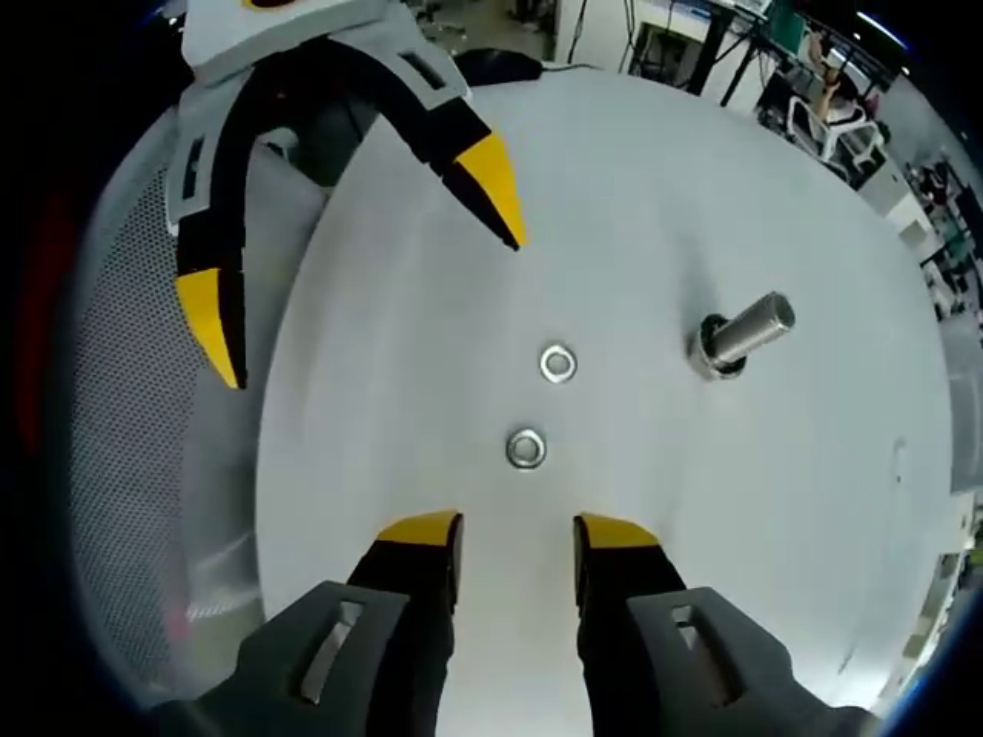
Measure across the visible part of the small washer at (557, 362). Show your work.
Actual size ≈ 2.0 cm
Opposite edges: (557, 344), (557, 383)
Size in pixels = 383 − 344 = 39 px
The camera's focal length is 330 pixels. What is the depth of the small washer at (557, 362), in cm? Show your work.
Depth = focal length × actual size / size in pixels = 330 × 2.0 / 39 = 16.9 cm
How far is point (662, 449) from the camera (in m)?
0.151
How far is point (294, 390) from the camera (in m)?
0.162
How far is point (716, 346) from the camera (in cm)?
14.3
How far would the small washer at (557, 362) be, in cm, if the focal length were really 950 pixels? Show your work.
Depth = focal length × actual size / size in pixels = 950 × 2.0 / 39 = 48.7 cm
